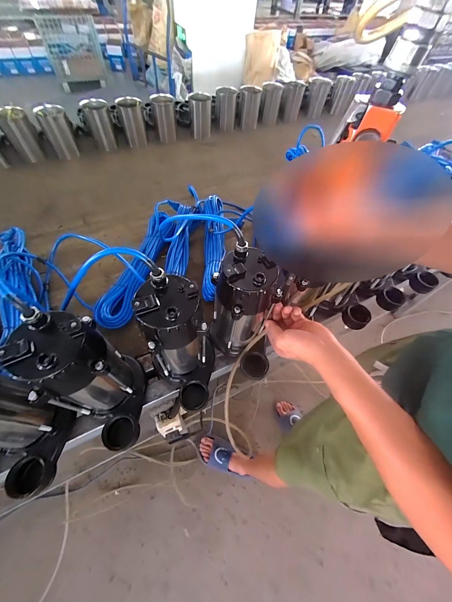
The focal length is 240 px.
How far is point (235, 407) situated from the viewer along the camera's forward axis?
1.200 metres

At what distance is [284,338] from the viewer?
38.2 centimetres

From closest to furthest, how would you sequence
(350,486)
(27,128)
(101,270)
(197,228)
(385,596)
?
1. (350,486)
2. (101,270)
3. (197,228)
4. (27,128)
5. (385,596)

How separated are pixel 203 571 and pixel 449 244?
1.329 metres

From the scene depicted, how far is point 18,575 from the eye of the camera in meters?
0.978

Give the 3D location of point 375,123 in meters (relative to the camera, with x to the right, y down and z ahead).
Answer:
(0.116, -0.137, 0.183)

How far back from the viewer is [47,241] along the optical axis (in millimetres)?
653

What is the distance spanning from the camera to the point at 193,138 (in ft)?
3.379

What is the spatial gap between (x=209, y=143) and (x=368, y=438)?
1.139 meters

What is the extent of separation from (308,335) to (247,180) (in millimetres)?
699

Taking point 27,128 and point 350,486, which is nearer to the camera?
point 350,486

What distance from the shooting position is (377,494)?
15.85 inches

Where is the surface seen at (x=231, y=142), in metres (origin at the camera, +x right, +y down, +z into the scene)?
(0.025, -0.689, 1.028)

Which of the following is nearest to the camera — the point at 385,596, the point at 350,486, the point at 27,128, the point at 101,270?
the point at 350,486

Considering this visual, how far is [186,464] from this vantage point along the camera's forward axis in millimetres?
1072

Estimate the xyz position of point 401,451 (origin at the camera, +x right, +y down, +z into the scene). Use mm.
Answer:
(201, 173, 271)

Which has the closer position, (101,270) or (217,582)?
(101,270)

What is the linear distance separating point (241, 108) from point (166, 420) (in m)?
1.323

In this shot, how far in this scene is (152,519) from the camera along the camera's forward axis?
3.235 feet

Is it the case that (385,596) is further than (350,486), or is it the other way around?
(385,596)

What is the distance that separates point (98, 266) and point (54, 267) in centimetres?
9.7

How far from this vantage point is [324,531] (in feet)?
3.255

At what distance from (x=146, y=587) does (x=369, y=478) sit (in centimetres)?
105.4
